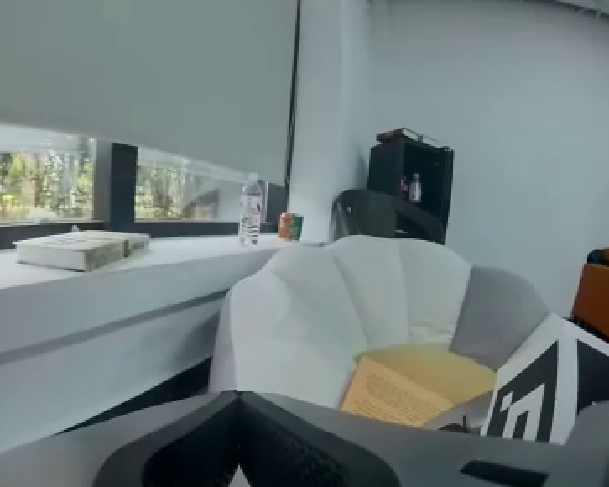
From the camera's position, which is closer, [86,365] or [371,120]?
[86,365]

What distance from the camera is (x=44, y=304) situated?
21.7 centimetres

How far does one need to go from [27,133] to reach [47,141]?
0.057m

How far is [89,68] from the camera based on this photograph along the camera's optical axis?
15.06 inches

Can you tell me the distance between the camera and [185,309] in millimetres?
506

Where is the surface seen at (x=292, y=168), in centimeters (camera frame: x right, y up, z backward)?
(-5.5, 40.3, -135.7)

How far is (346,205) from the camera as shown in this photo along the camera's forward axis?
1.322 meters

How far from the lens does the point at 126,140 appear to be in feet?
1.679

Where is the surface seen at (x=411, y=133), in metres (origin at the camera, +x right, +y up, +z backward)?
(0.692, 0.685, -1.561)

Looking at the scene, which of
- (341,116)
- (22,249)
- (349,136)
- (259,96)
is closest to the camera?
(22,249)

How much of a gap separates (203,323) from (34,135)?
65.2 cm

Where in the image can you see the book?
(415, 383)

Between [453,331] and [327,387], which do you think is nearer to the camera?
[327,387]

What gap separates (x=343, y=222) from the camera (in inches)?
51.24

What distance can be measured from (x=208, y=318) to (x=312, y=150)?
3.384 ft

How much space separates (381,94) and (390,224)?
53.49 inches

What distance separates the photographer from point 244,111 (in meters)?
0.948

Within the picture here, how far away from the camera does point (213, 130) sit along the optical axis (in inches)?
31.73
